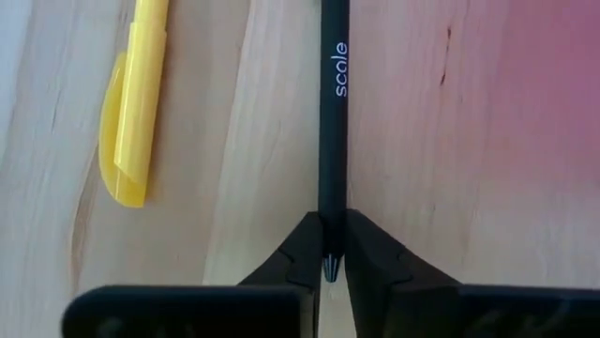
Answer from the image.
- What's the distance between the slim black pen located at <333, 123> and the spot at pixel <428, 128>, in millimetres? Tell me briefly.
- The slim black pen located at <333, 123> and the spot at pixel <428, 128> are 33mm apart.
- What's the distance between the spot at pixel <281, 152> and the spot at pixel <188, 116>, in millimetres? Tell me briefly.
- The spot at pixel <281, 152> and the spot at pixel <188, 116> are 34mm apart.
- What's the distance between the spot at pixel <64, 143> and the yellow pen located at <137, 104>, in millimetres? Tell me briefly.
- The spot at pixel <64, 143> and the yellow pen located at <137, 104> are 34mm apart.
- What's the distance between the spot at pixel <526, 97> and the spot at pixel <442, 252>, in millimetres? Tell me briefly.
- The spot at pixel <526, 97> and the spot at pixel <442, 252> are 58mm apart.
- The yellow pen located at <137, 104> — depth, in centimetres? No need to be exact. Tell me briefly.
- The distance between the lens and the yellow pen located at <137, 104> is 10cm.
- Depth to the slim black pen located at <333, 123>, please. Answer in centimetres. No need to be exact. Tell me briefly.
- The distance from the camera to the slim black pen located at <333, 123> is 10cm.
